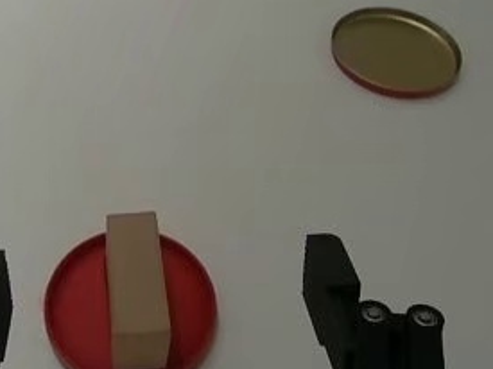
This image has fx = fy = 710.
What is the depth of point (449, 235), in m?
0.316
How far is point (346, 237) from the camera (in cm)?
31.2
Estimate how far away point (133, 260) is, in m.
0.264
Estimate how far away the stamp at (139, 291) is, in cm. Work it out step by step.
Physical size ≈ 2.0 cm
Opposite edges: (110, 293), (165, 291)
Size in the image = √((165 − 110)² + (293 − 291)²) = 55 px
Depth = focal length × physical size / size in the image = 710 × 2.0 / 55 = 25.8 cm
